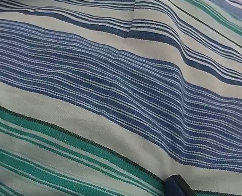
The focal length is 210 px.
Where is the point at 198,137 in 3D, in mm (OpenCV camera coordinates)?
(42, 20, 107)

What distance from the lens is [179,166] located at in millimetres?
98

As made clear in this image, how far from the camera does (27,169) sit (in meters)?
0.081

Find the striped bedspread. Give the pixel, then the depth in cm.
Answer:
(43, 82), 10.5 cm

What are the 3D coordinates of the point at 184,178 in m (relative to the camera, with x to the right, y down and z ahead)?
(0.033, 0.039, 0.096)

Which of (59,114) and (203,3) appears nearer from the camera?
(59,114)

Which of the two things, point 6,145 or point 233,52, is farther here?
point 233,52

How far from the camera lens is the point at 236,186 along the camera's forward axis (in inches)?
3.65

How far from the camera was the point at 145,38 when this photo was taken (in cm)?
14.1

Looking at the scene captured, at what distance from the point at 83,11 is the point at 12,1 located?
6.4cm

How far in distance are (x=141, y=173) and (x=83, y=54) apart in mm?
75

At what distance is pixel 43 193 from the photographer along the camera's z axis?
77mm

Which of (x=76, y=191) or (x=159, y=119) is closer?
(x=76, y=191)

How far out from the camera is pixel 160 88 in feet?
0.381

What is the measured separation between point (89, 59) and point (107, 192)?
0.074 metres

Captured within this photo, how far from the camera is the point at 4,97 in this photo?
95 mm

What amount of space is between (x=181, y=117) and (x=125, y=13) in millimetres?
94

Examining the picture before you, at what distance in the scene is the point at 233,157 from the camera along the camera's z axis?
103 mm
